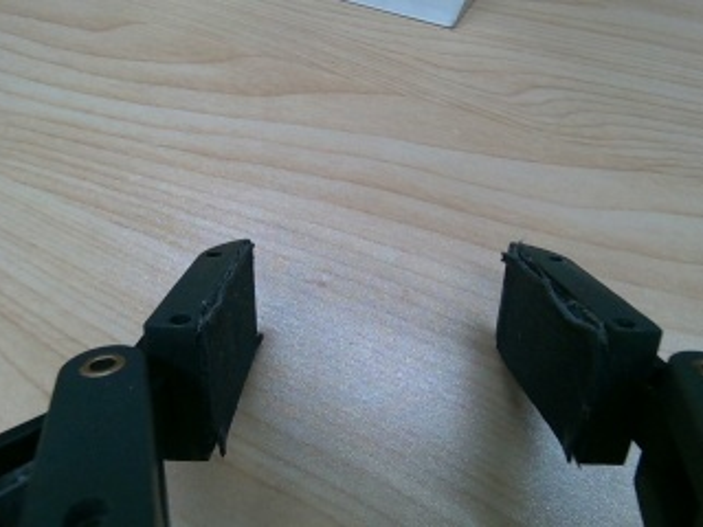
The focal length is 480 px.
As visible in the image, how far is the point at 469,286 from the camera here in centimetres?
11.6

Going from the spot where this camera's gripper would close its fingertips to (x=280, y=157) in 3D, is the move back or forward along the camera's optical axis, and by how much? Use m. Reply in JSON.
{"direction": "forward", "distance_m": 0.028}

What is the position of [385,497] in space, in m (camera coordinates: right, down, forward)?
(0.006, 0.043, 0.089)

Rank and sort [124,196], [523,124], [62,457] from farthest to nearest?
[523,124], [124,196], [62,457]

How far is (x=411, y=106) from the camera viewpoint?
6.14 inches

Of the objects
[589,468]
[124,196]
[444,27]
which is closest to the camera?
[589,468]

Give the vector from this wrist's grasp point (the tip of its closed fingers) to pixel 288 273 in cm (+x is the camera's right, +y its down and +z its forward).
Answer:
(-2.1, -0.4, 0.4)

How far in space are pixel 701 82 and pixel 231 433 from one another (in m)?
0.190

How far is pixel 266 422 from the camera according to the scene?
96 millimetres

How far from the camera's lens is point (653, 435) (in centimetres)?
6.5

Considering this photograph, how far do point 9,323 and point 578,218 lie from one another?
144mm

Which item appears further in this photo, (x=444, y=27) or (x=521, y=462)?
(x=444, y=27)

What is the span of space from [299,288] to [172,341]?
0.169 feet

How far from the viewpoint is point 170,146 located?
14.2cm

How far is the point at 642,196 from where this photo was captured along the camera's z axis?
0.136 metres

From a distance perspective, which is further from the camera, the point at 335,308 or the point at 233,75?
the point at 233,75

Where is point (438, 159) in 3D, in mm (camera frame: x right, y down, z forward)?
(26, -31, 142)

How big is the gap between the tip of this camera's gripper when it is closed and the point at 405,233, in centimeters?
2.1

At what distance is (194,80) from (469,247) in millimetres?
109

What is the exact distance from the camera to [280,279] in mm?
116

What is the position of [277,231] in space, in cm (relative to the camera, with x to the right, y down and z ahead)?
(-1.9, -0.8, 12.4)

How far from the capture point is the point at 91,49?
0.561 feet

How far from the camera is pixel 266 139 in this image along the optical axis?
0.145 meters

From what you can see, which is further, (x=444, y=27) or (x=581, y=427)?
(x=444, y=27)

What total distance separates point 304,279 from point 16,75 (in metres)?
0.133

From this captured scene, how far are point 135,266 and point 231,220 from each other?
27 millimetres

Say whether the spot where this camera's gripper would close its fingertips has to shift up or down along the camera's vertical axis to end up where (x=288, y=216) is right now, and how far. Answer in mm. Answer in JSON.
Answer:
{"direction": "up", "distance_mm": 19}
